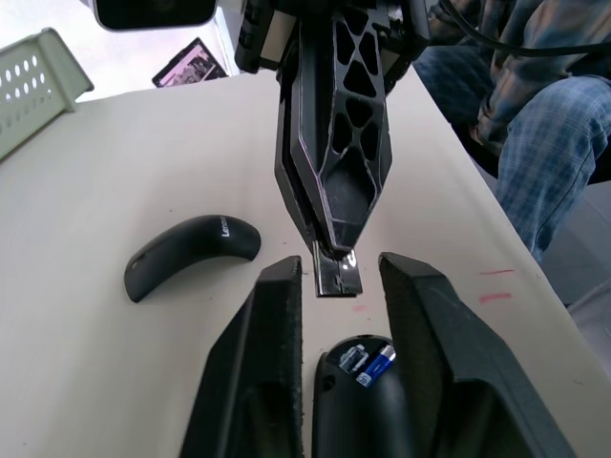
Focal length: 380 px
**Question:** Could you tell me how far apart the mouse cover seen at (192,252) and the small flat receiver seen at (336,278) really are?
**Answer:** 21.2 cm

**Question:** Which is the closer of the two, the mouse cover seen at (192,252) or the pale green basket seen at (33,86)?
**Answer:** The mouse cover

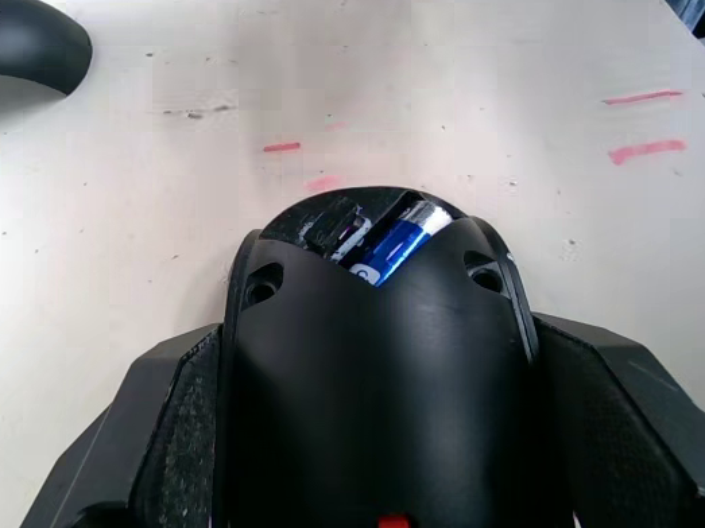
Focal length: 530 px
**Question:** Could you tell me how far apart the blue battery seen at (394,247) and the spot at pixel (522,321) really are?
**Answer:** 2.6 cm

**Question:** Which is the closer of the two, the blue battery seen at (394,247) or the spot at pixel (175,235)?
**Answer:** The blue battery seen at (394,247)

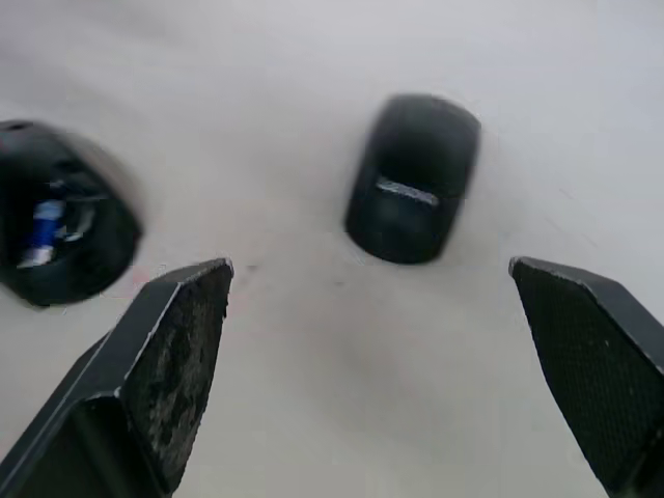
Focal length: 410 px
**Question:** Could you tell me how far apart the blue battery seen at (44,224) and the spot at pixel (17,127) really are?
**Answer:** 6.1 cm

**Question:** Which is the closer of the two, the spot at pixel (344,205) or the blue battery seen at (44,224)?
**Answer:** The blue battery seen at (44,224)

